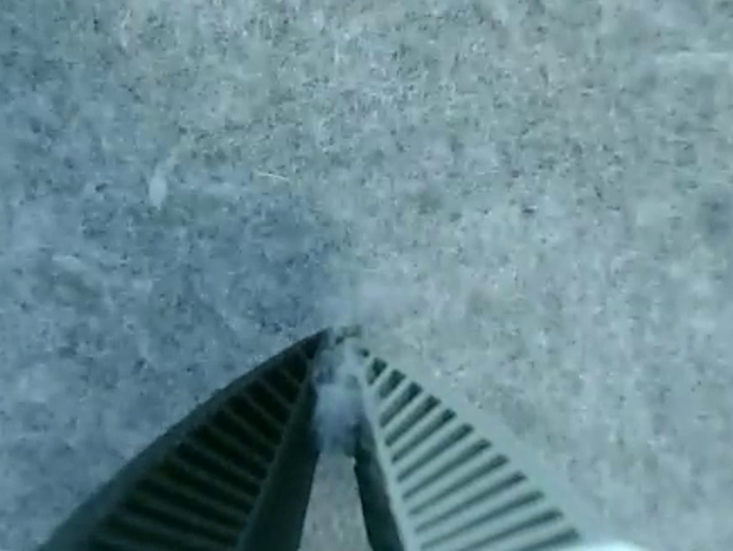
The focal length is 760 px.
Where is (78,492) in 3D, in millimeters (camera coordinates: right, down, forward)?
(-50, 37, 134)

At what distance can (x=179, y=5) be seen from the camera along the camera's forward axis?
135mm

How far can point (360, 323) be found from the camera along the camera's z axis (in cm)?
13.1

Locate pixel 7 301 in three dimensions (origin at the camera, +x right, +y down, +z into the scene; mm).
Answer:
(-64, 5, 136)

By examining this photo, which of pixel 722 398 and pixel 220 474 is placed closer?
pixel 220 474

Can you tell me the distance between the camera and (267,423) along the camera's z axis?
4.26 inches

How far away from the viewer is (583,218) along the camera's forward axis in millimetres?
129

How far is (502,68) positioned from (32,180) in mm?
85

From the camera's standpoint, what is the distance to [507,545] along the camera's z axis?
0.270 feet

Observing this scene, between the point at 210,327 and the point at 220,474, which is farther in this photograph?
the point at 210,327

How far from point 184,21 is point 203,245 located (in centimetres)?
4.0

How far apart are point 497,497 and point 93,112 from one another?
0.096 metres

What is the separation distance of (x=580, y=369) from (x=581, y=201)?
0.092 ft

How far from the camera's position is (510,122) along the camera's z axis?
5.14 inches

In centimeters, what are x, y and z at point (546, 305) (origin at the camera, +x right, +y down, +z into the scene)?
(3.0, 0.5, 12.9)

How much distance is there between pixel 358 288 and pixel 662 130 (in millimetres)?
58

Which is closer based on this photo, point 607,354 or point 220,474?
point 220,474

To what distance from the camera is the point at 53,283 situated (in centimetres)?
13.5

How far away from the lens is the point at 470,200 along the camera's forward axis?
0.429ft

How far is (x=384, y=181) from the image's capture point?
0.132 metres

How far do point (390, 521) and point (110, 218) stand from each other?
0.076 meters
